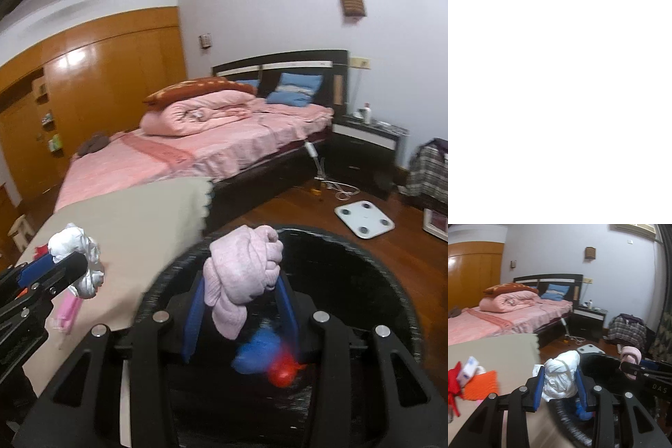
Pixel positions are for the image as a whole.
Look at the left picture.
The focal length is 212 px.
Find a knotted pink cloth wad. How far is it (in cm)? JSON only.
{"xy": [244, 272], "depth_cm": 9.9}
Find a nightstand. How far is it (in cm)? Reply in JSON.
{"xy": [364, 145], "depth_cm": 111.5}
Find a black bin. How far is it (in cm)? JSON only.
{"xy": [361, 276], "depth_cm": 25.6}
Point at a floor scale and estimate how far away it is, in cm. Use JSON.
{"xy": [364, 219], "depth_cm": 105.4}
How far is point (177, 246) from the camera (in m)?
0.354
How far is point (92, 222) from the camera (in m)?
0.433
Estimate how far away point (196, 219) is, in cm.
44.6
